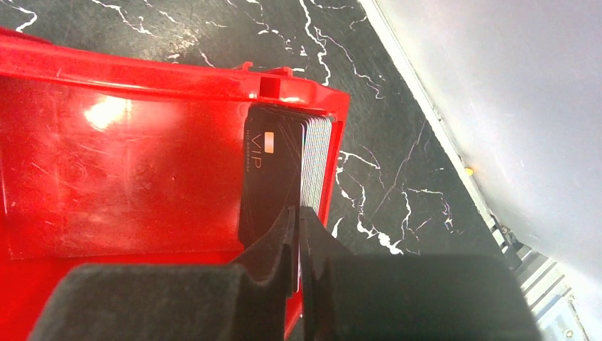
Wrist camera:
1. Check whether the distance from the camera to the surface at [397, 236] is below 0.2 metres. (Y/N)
N
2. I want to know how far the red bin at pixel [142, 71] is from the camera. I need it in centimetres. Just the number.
9.1
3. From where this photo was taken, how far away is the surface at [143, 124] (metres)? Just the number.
0.160
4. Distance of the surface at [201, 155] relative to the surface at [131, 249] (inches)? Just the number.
2.7
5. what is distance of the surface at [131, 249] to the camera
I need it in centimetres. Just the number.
17.8
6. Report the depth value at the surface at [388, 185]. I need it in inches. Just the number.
9.2
